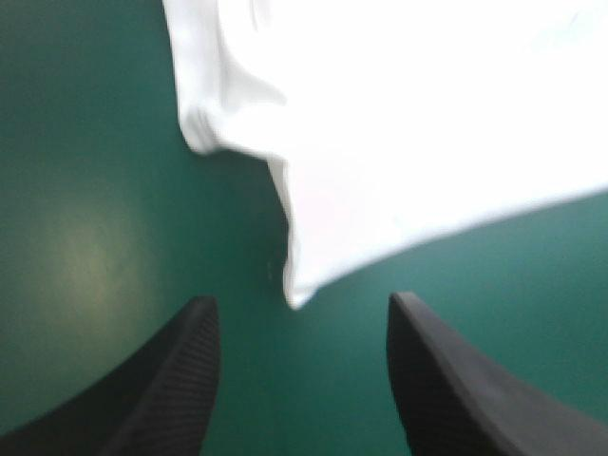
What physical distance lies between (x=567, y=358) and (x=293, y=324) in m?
0.140

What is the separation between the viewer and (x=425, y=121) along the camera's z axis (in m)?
0.217

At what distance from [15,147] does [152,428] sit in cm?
18.5

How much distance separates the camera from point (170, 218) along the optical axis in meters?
0.220

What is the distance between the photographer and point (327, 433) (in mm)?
234

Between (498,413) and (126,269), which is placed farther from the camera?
(126,269)

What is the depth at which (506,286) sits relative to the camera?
23.3 cm

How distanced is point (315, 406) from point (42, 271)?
0.145 metres

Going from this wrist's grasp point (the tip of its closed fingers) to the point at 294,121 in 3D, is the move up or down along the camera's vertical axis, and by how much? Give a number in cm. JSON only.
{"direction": "up", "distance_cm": 6.8}

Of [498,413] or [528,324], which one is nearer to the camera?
[498,413]

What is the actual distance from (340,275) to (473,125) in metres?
0.094

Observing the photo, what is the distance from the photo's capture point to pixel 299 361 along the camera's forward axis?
0.231 m

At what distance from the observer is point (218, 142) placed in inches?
7.99

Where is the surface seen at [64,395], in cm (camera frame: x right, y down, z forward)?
(-11.1, 9.0, 22.4)

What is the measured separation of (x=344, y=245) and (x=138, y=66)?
0.123 meters

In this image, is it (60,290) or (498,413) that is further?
(60,290)

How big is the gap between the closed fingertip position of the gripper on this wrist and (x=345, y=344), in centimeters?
11.9

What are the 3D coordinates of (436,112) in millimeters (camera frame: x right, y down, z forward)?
(63, -42, 217)

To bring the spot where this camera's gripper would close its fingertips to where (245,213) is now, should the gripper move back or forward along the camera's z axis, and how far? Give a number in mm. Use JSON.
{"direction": "forward", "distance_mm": 102}

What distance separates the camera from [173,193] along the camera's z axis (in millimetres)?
219

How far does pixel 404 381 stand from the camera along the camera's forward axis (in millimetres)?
104

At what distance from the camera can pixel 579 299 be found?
23.6 cm

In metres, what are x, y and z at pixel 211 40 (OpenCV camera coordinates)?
(-0.039, -0.072, 0.207)

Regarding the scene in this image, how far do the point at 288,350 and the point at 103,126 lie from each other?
5.35 inches

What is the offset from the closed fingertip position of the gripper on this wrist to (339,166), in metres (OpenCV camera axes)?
(0.016, -0.049, 0.094)
